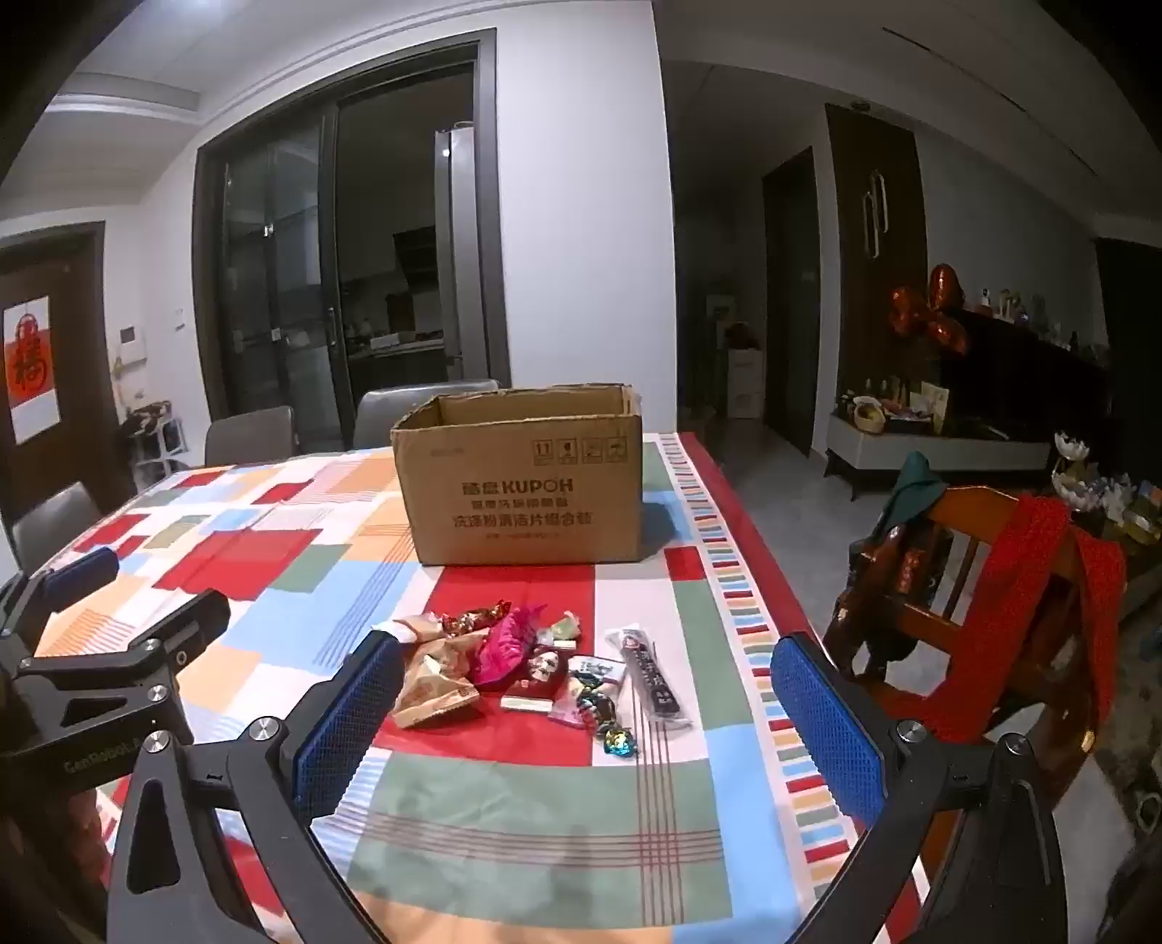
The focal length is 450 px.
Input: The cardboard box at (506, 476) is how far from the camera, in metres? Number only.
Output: 0.402
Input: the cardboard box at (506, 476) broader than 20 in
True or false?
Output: False.
